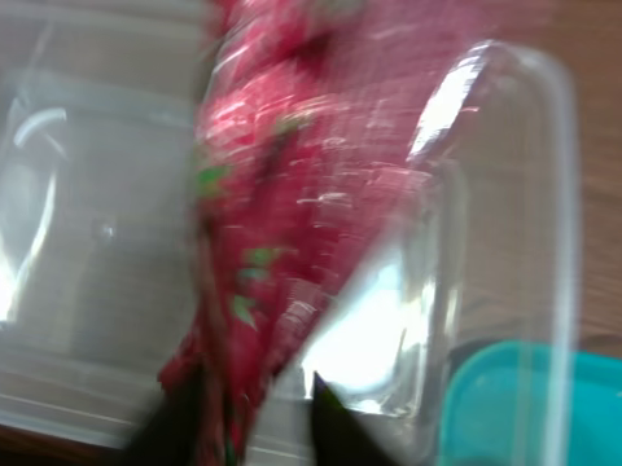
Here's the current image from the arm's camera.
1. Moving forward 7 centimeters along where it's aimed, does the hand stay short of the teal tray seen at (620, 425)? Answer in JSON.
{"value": true}
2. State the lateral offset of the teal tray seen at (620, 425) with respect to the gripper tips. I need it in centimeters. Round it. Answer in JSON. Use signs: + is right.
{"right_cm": 21}
